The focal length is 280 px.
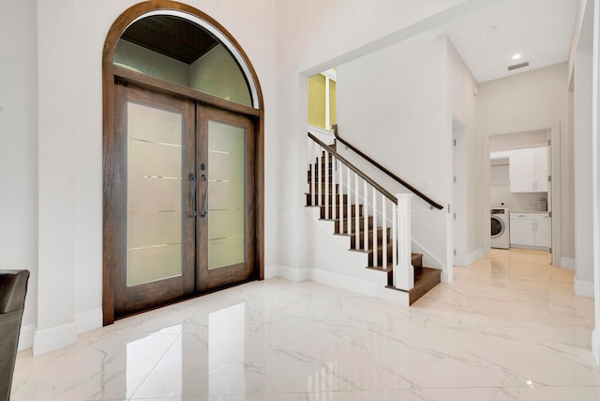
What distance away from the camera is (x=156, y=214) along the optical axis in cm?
270

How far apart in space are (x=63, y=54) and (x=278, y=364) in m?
2.64

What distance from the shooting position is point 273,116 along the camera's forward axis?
146 inches

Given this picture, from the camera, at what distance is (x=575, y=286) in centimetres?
311

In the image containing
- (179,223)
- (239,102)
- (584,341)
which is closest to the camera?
(584,341)

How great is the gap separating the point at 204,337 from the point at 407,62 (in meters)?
4.22

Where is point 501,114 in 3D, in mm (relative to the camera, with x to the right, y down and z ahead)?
(3657, -1568, 5055)

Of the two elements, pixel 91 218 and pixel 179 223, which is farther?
pixel 179 223

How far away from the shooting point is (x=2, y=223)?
183 cm

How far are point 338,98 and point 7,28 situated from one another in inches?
156

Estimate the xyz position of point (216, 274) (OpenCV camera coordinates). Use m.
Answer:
(-0.96, 0.85, 3.18)

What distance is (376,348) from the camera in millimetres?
1934

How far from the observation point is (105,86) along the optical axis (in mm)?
2270

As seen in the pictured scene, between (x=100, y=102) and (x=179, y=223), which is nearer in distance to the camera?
(x=100, y=102)

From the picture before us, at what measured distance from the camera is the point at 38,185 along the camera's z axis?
1.89 metres

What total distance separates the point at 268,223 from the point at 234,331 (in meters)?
1.64

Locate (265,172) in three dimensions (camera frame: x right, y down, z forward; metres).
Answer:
(-0.44, -0.37, 3.61)

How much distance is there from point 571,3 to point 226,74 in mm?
4128

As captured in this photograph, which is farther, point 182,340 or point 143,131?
point 143,131

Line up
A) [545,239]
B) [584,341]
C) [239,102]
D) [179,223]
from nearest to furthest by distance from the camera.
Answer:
[584,341] < [179,223] < [239,102] < [545,239]

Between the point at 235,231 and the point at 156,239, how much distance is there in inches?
36.7

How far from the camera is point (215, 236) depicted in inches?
126

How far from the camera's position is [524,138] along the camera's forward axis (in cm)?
620
